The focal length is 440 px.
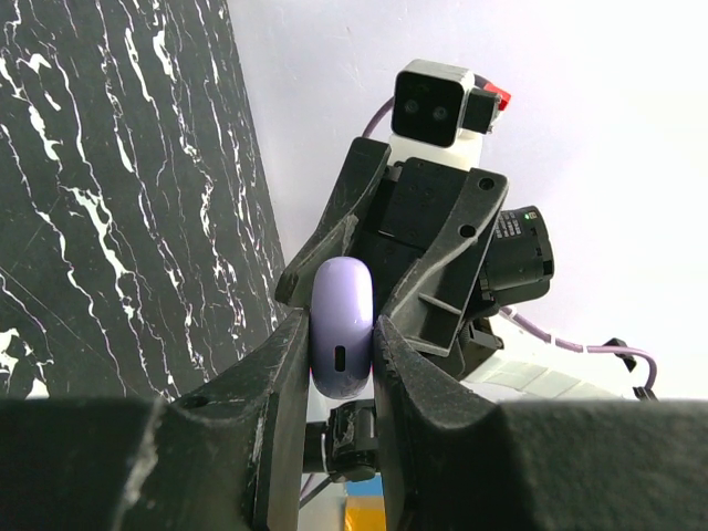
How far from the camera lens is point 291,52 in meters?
0.620

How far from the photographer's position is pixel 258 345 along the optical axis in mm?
531

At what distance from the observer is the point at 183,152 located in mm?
393

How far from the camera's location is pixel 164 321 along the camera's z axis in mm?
329

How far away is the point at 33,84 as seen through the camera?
22.9 cm

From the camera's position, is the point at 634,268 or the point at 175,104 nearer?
the point at 175,104

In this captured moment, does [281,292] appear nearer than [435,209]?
Yes

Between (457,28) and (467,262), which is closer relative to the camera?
(467,262)

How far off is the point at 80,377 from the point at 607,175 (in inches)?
27.66

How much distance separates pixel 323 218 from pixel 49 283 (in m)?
0.148

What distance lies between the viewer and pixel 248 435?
5.9 cm

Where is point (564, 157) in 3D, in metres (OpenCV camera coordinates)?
(0.325, -0.165, 0.640)

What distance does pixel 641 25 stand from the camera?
56.7 centimetres

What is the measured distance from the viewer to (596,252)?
0.688 m

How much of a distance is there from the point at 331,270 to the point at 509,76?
1.939ft

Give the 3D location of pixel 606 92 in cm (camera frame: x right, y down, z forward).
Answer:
(36.6, -24.7, 60.1)

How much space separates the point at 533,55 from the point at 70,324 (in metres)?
0.639

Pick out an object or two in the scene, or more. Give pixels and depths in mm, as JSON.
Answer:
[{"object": "pale lilac charging case", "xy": [341, 326], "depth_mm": 131}]
